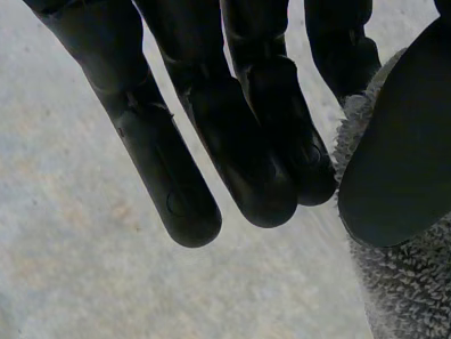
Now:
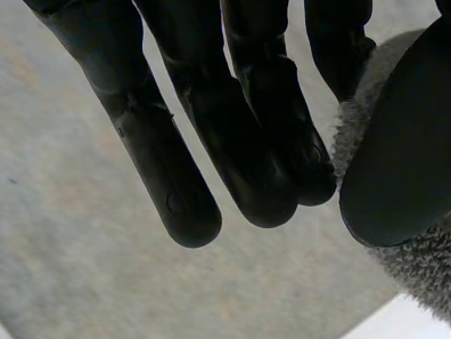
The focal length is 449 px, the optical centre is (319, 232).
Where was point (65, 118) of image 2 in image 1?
[24, 190]
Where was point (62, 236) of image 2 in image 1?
[17, 312]
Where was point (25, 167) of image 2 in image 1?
out of view
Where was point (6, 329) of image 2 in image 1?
out of view
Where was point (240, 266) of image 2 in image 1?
[207, 335]
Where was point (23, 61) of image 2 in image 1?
out of view
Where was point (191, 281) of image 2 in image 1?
out of view
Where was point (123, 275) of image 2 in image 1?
out of view
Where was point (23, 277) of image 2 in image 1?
out of view
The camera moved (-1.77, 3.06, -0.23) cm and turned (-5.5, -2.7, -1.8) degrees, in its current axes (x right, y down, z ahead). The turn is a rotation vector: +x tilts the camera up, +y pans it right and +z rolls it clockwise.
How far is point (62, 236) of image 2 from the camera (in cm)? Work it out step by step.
Same point in image 1: (17, 312)
Lens distortion: small
With the camera's turn undone = (17, 312) rotated by (5.5, 2.7, 1.8) degrees = (48, 258)
Shift in y = 258 - 236 = 22 px
Pixels from centre = 258 - 232 = 26 px
Depth = (focal length × move down - pixels from centre × move ahead) / shift = (449 × 3.06 - 26 × (-0.23)) / 22 = (1373.94 - (-5.98)) / 22 = 1379.92 / 22 = 62.7 cm
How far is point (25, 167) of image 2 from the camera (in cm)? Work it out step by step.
Same point in image 1: out of view, so can't triangulate
Estimated depth ≈ 61.7 cm
